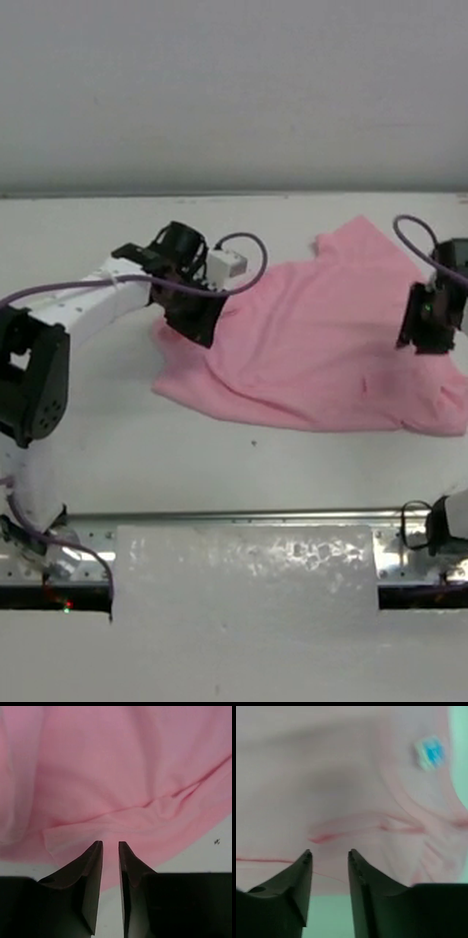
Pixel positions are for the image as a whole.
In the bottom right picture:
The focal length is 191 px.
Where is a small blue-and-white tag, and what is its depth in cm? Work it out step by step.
Location: (429, 752)
Opposite edges: (425, 737), (435, 768)
Size in the image = √((435 − 425)² + (768 − 737)²) = 33 px
Physical size ≈ 3.2 cm
Depth = focal length × physical size / size in the image = 191 × 3.2 / 33 = 18.5 cm
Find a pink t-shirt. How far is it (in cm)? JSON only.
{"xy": [319, 778], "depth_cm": 21.4}
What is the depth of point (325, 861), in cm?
26.0
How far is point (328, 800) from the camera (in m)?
0.223
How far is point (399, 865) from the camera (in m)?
0.245
